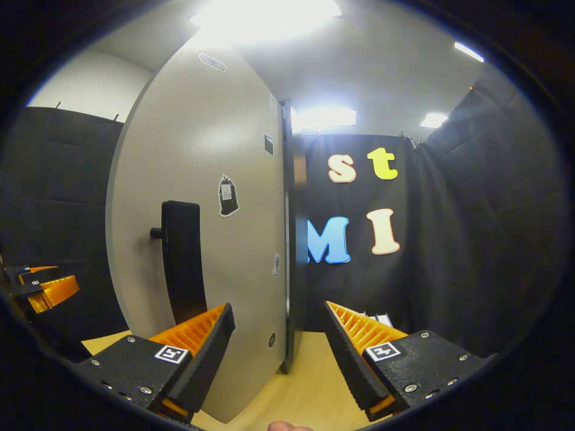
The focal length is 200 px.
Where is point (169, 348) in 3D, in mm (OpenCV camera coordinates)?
(-56, 73, 57)

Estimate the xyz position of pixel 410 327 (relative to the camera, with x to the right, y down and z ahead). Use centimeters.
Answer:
(65.1, 64.3, 66.4)

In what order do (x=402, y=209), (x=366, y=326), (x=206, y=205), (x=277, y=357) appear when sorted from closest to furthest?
(x=366, y=326) → (x=206, y=205) → (x=277, y=357) → (x=402, y=209)

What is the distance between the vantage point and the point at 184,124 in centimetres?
15.6

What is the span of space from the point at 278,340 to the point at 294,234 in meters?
0.280

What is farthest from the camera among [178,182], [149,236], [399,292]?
[399,292]

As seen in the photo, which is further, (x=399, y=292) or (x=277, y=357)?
(x=399, y=292)

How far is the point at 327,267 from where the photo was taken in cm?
94.8

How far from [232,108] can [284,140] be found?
21.0 centimetres

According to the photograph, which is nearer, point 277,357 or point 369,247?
point 277,357

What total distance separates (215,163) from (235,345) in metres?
0.281

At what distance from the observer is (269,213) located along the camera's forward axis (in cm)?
34.1

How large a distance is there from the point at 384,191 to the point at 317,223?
0.483 metres

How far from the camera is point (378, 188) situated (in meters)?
1.084

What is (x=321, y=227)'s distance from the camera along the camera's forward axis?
41.44 inches

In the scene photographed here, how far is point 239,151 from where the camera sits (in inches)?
10.10

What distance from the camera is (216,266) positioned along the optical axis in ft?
0.647

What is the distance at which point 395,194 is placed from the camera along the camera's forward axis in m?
1.038

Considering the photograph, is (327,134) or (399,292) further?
(327,134)

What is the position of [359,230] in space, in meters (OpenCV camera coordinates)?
(0.397, 0.090, 1.001)

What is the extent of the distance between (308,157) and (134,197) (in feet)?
4.233

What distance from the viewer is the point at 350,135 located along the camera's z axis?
1.309m

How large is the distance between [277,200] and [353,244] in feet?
2.402
